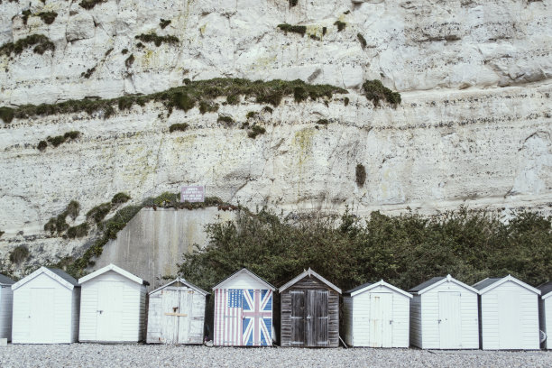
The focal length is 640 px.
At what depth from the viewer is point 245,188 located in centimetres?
3384

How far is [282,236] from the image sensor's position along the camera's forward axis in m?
26.5

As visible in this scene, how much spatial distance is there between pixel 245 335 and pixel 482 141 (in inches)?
810

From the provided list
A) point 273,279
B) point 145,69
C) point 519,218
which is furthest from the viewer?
point 145,69

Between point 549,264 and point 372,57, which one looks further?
point 372,57

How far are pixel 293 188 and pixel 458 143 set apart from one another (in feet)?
32.7

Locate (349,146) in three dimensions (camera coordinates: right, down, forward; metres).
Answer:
(4.00, -2.04, 35.12)

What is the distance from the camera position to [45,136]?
3622 centimetres

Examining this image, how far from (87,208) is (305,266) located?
49.6 ft

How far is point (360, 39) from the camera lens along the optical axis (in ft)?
127

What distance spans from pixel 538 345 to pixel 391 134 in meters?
17.5

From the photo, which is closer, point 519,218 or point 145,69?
point 519,218

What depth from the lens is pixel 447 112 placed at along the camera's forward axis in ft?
121

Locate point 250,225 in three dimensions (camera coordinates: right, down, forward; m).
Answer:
(-1.15, 1.88, 28.92)

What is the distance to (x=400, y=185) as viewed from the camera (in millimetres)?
35906

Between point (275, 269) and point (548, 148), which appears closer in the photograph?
point (275, 269)

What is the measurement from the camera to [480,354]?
20.2 m

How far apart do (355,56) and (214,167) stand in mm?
10976

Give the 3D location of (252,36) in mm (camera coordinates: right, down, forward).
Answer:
(-1433, -8839, 38656)

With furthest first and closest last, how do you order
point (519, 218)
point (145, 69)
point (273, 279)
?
point (145, 69), point (519, 218), point (273, 279)

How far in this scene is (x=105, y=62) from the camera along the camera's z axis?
126 feet

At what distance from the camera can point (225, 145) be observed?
34.2 m

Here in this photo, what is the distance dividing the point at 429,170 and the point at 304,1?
12944 millimetres
